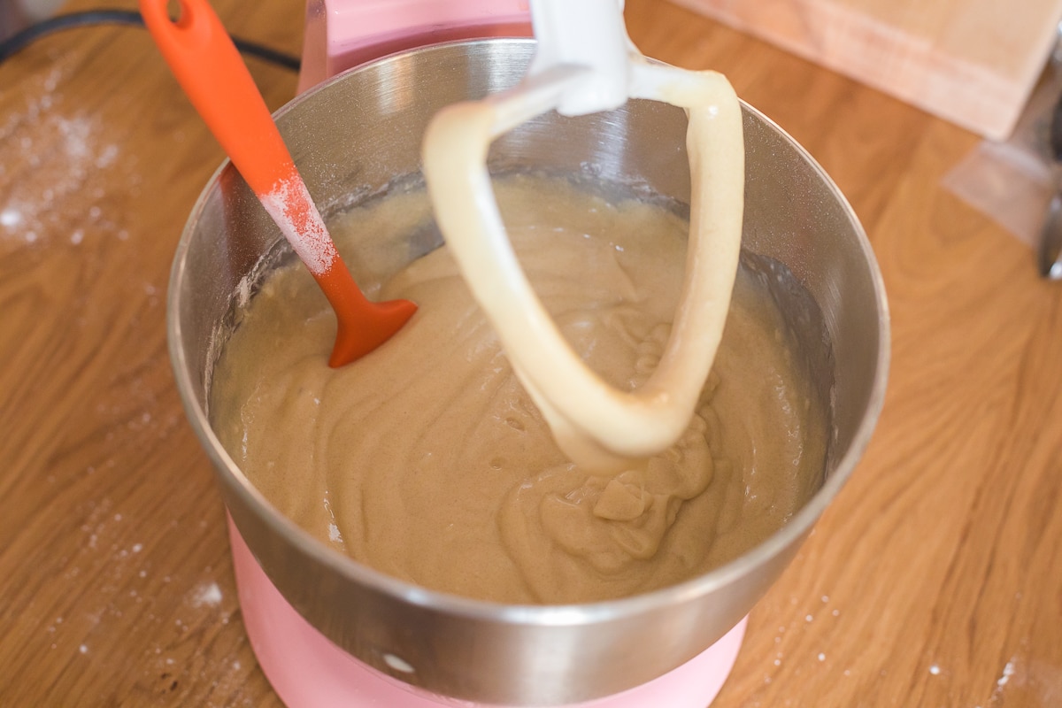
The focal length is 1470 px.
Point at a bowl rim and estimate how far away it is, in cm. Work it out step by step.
Location: (489, 606)
Endpoints: (181, 394), (850, 473)
Size in the image = √((850 - 181)² + (473 - 394)²) = 674 px
Physical size ≈ 20.5 cm
Distance = focal length · physical size / size in the image = 1470 · 20.5 / 674 = 44.7 cm
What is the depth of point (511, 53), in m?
0.59
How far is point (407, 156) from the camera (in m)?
0.63
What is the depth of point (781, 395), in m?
0.62
